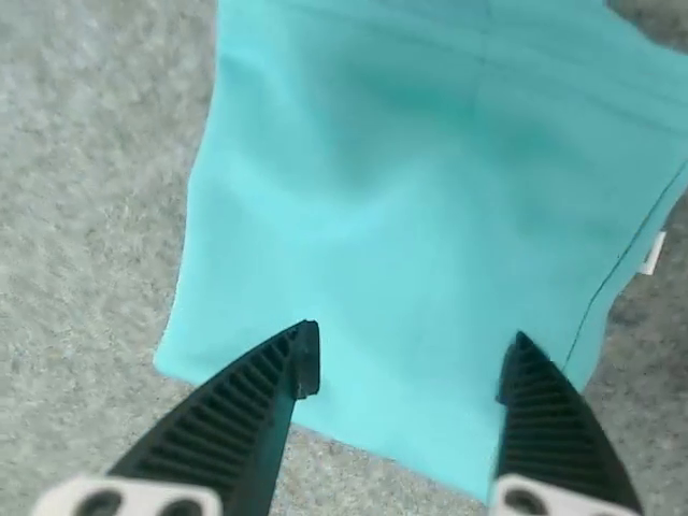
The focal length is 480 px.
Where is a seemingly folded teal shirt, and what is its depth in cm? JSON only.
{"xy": [409, 173], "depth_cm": 16.2}
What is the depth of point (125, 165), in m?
0.193
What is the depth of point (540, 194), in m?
0.156
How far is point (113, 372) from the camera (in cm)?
21.7
